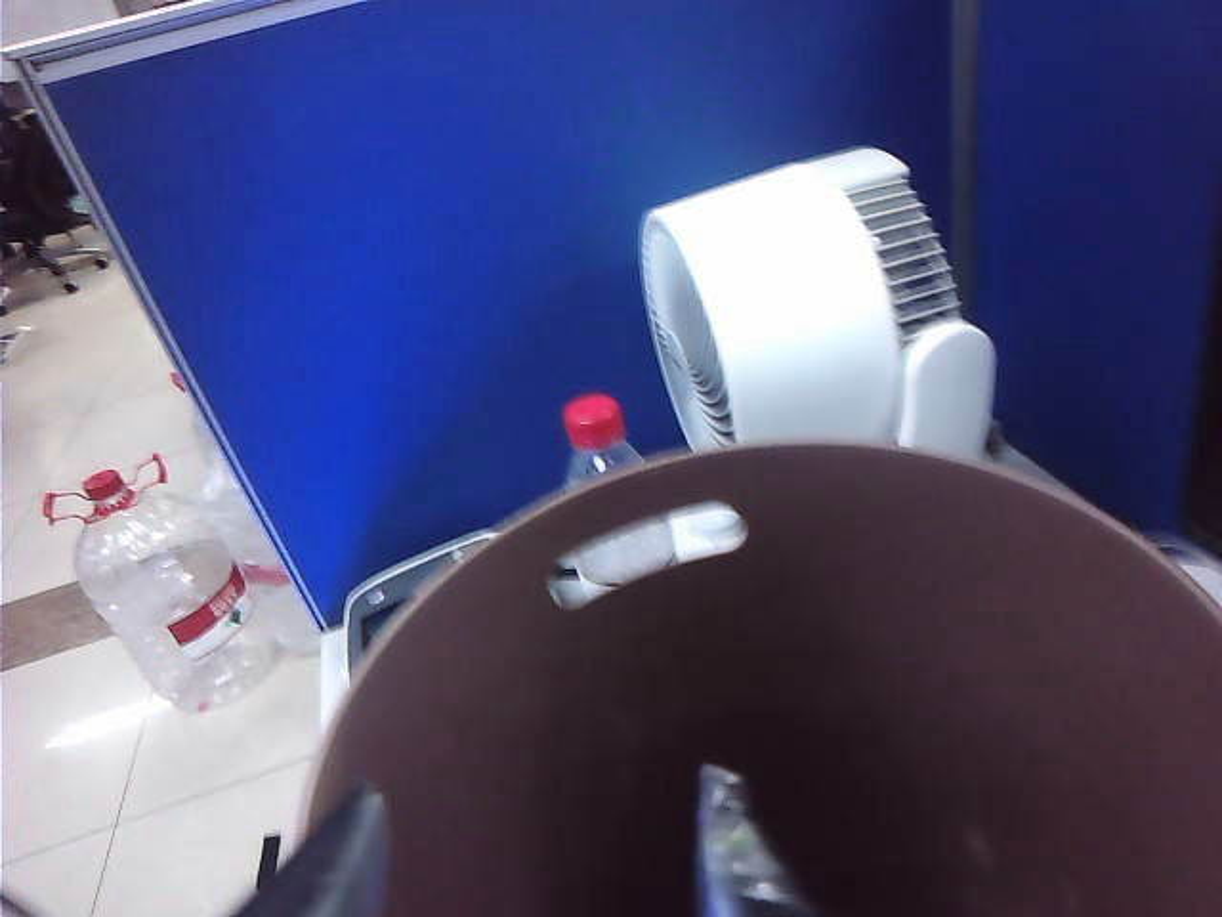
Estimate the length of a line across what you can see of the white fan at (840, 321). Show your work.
Actual size ≈ 19.7 cm
Edge pixels: (659, 363), (955, 296)
Size in the image = √((955 − 659)² + (363 − 296)²) = 303 px
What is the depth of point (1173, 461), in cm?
55.7
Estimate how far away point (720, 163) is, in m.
0.630
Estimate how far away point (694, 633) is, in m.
0.305
